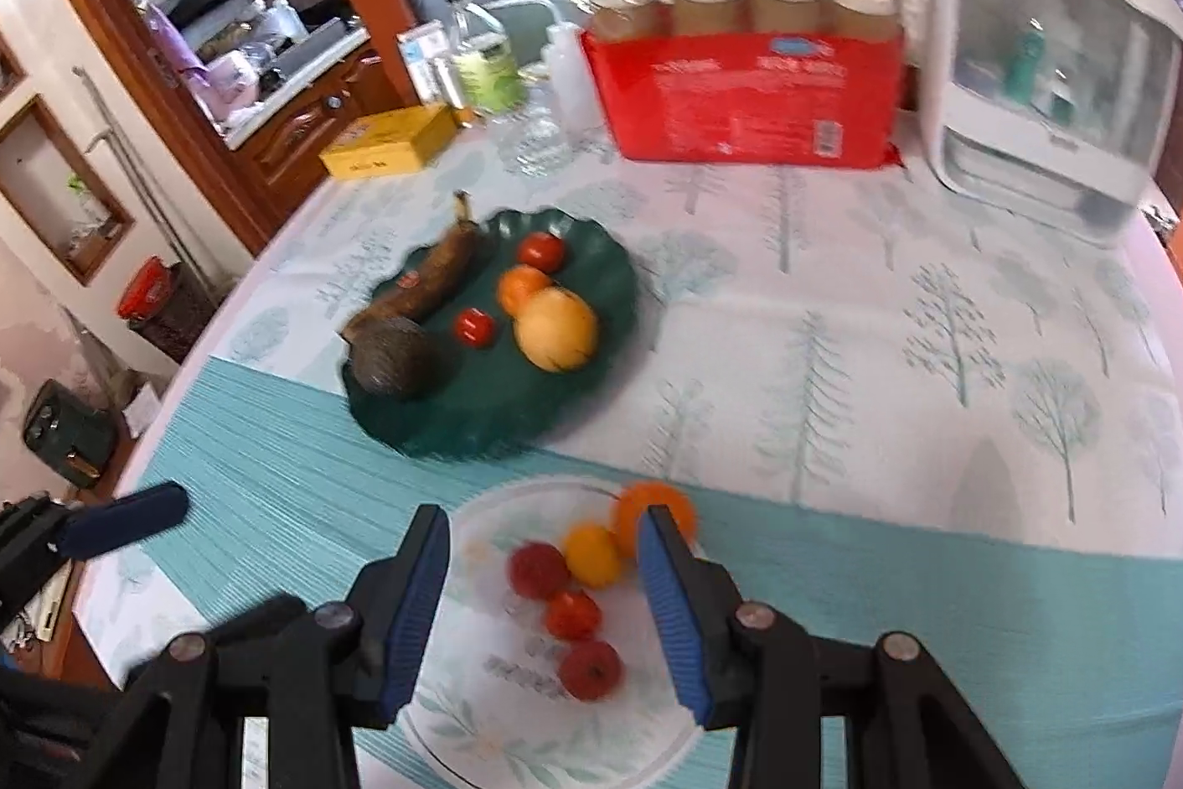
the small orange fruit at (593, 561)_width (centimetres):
2.7
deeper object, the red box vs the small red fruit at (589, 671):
red box
